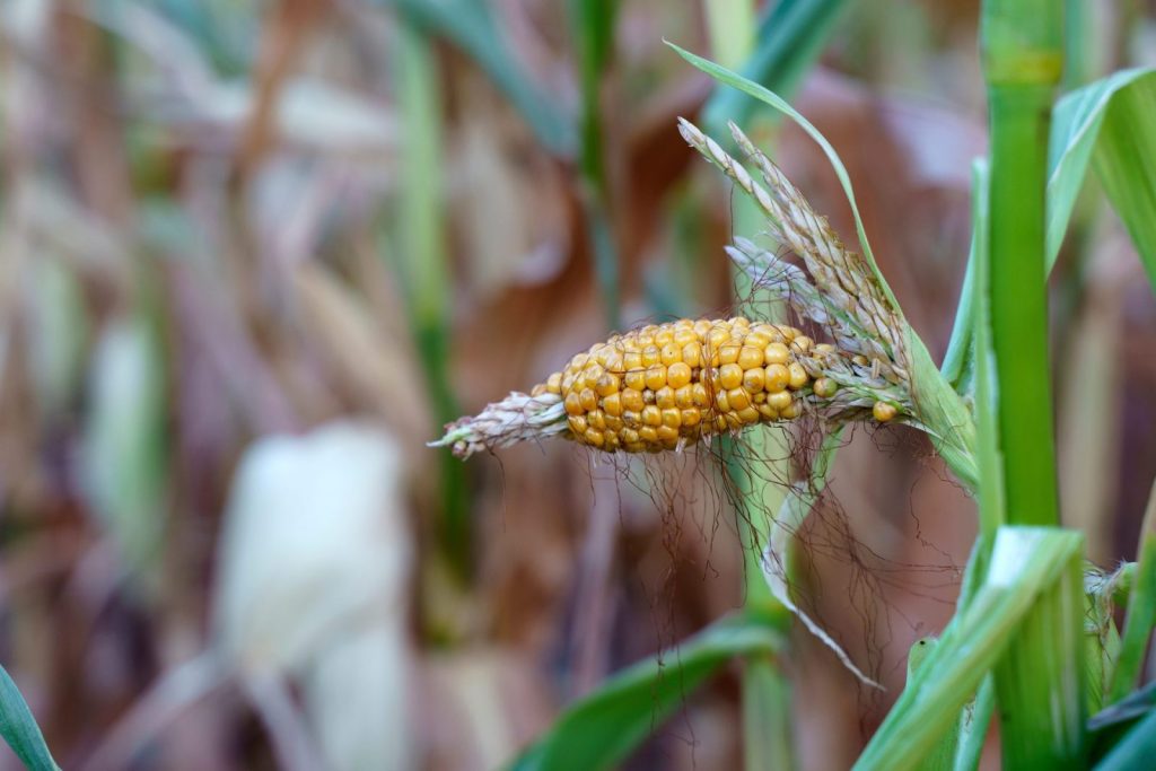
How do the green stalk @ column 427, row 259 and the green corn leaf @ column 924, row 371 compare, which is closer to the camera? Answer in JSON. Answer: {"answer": "green corn leaf"}
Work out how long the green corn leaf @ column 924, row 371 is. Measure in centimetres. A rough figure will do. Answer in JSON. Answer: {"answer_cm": 16}
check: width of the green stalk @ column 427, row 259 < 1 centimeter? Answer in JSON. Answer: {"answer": false}
